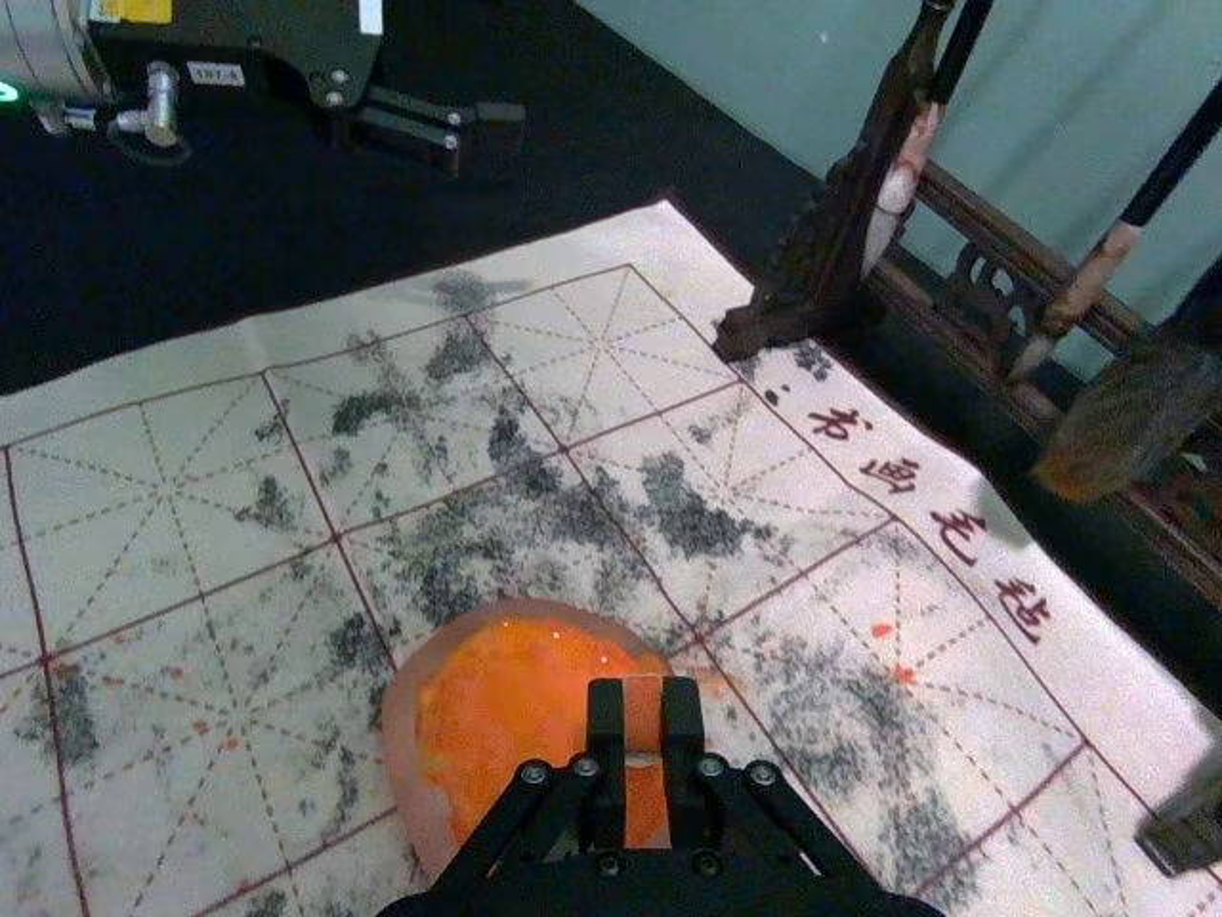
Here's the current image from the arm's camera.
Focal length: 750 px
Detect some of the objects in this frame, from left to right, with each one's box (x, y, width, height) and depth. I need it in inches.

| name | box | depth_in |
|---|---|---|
| white calligraphy felt mat | [0, 204, 1222, 713] | 10.9 |
| orange paint plate | [384, 600, 284, 277] | 9.4 |
| calligraphy brush | [861, 0, 132, 277] | 11.4 |
| calligraphy brush | [1008, 80, 214, 302] | 9.2 |
| calligraphy brush | [1035, 256, 187, 246] | 8.4 |

